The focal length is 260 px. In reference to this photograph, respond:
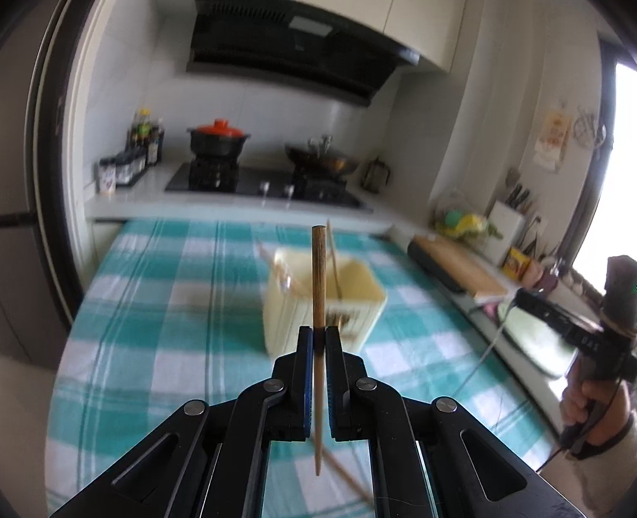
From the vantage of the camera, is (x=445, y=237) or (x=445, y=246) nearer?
(x=445, y=246)

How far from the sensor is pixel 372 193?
131.1 cm

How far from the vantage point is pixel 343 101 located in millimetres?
1147

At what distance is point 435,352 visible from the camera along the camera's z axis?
0.47 metres

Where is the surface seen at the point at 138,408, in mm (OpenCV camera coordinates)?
(-229, 187, 225)

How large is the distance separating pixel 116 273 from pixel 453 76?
1.39m

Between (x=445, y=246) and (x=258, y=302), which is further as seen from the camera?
(x=445, y=246)

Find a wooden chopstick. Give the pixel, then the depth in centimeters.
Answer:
[318,276], 14.2 centimeters

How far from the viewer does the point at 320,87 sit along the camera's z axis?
1007 mm

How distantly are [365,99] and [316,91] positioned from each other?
24.3 cm

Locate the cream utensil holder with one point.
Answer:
[360, 301]

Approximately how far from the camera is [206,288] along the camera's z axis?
46.3 centimetres

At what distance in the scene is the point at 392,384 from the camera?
0.38 meters

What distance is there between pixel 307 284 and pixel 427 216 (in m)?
0.84

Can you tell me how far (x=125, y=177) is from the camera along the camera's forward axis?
622 mm

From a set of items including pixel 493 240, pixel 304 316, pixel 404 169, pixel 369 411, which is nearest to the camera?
pixel 369 411

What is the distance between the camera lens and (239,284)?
19.82 inches

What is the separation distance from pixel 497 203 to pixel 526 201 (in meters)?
0.14

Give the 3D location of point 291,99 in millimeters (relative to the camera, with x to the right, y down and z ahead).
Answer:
(-130, -771, 1070)
